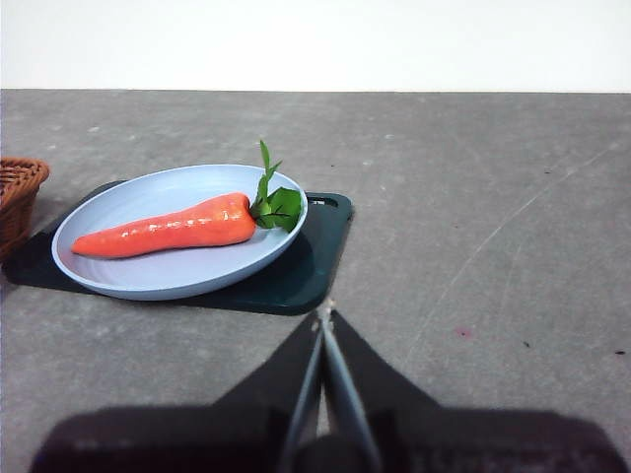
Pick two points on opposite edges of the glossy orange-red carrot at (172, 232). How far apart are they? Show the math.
Actual size: about 12.8 cm
Edges: (86, 254), (249, 214)
Size in pixels = sqrt((249 - 86)^2 + (254 - 214)^2) = 168 px
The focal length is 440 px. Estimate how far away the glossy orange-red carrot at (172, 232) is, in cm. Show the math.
Distance from the camera = focal length * actual size / size in pixels = 440 * 12.8 / 168 = 33.5 cm
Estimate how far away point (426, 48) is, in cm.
68.0
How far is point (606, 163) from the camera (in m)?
0.47
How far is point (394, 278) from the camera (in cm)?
33.3
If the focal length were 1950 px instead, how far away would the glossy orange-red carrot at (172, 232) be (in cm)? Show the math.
Distance from the camera = focal length * actual size / size in pixels = 1950 * 12.8 / 168 = 148.6 cm
